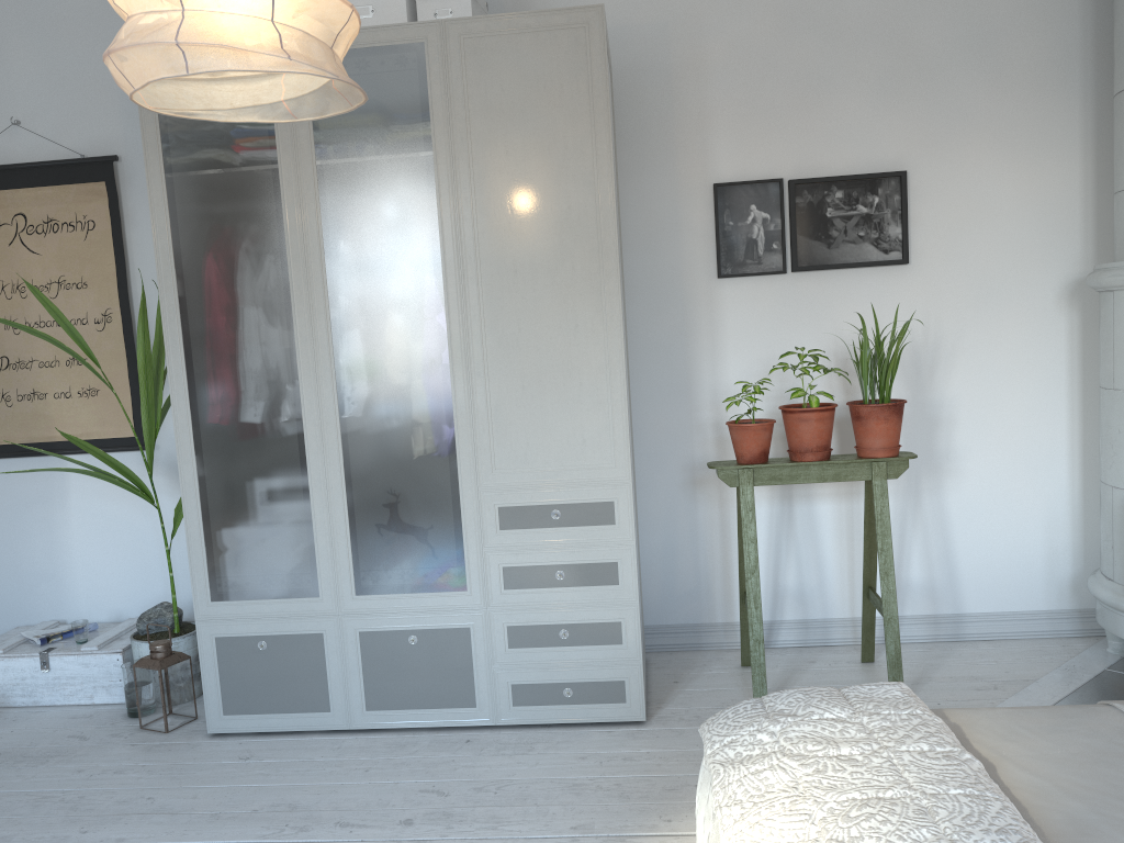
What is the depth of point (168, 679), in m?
3.250
